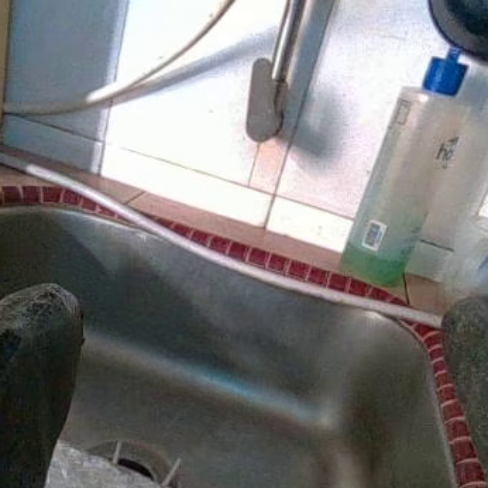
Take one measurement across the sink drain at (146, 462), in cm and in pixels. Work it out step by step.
Real span ≈ 7.1 cm
Edge pixels: (99, 444), (177, 474)
Span in pixels = √((177 − 99)² + (474 − 444)²) = 84 px
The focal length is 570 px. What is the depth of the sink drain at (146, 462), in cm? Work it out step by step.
Depth = focal length × real span / span in pixels = 570 × 7.1 / 84 = 48.2 cm
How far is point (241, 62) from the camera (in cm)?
55.3
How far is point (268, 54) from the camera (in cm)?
54.4
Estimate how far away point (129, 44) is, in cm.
57.2
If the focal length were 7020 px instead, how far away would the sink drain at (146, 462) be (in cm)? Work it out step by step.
Depth = focal length × real span / span in pixels = 7020 × 7.1 / 84 = 593.4 cm
